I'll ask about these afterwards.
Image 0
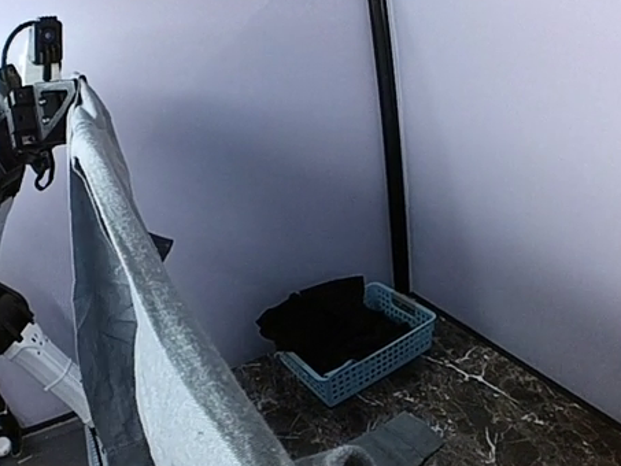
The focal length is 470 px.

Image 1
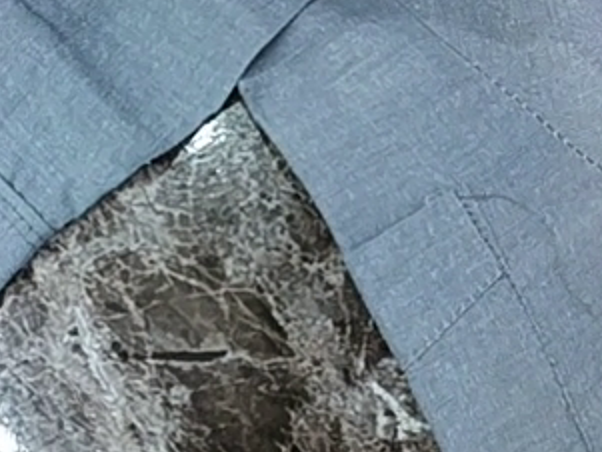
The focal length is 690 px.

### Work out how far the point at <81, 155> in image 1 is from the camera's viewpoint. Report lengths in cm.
Roughly 16.0 centimeters from the viewpoint.

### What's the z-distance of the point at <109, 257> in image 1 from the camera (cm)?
Estimated at 15.8 centimeters.

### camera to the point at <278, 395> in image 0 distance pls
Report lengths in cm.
Around 90.0 centimeters.

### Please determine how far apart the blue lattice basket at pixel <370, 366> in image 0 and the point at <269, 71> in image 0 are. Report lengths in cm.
~60.7 centimeters

